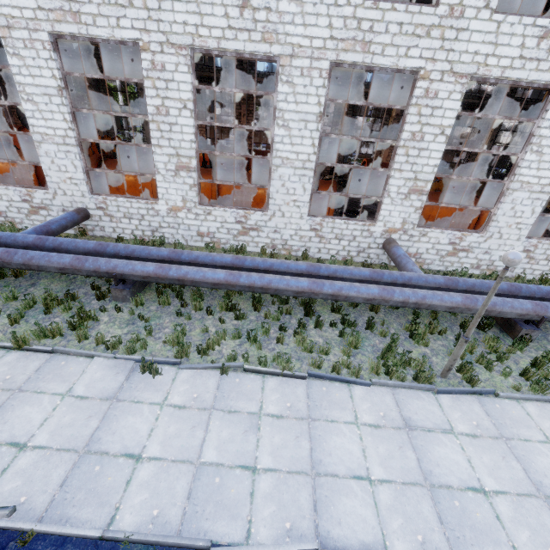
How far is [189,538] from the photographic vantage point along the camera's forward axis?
150 inches

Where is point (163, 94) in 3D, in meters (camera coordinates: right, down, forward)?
(-3.81, -6.16, 9.41)

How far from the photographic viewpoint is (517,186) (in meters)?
10.3

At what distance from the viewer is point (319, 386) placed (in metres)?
6.35

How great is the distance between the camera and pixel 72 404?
5.47m

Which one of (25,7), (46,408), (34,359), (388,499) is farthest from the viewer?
(25,7)

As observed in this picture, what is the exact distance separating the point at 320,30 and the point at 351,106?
18926 millimetres

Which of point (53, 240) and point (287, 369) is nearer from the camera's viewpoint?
point (287, 369)

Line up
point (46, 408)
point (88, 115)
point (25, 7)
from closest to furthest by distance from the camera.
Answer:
point (46, 408) → point (25, 7) → point (88, 115)

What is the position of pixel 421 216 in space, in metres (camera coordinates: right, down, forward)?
(7.43, -2.98, 13.94)

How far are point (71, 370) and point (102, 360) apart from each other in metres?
0.62

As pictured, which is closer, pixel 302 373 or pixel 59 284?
pixel 302 373

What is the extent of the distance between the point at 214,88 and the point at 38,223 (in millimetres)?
9603

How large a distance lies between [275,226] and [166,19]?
7.39 m

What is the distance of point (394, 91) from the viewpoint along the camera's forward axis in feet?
76.3

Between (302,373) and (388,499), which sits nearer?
(388,499)

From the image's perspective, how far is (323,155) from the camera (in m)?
44.6

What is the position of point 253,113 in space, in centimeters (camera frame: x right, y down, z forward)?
(-203, -1490, 2544)

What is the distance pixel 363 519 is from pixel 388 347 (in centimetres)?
372

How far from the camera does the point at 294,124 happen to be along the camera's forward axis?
380 inches

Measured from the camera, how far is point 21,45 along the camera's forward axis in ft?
29.2

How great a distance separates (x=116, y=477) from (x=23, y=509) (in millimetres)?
1203

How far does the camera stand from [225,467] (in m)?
4.75
